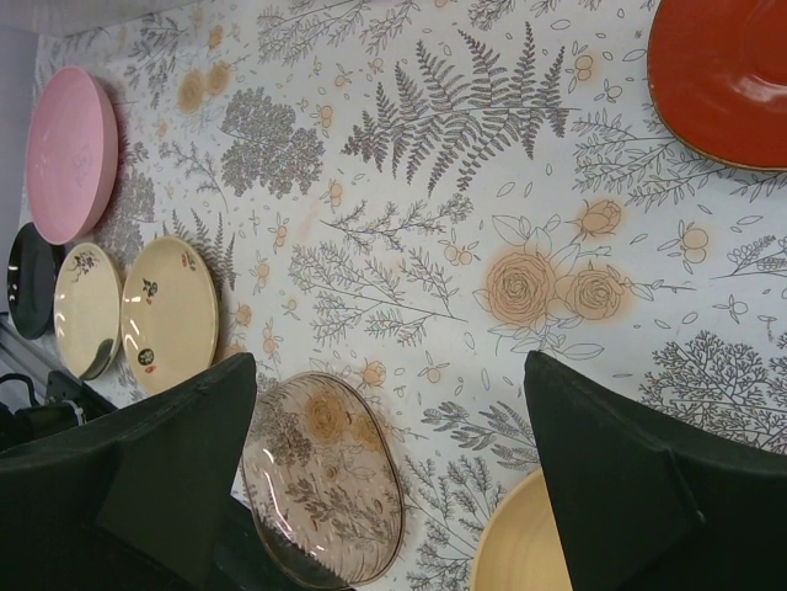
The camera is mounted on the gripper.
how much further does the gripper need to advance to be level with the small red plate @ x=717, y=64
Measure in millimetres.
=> About 134 mm.
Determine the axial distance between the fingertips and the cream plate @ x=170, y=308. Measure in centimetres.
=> Still 20.9 cm.
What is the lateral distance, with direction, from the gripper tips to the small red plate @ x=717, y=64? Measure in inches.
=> Estimate: 5.6 in right.
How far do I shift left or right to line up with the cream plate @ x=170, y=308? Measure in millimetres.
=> Around 214 mm left.
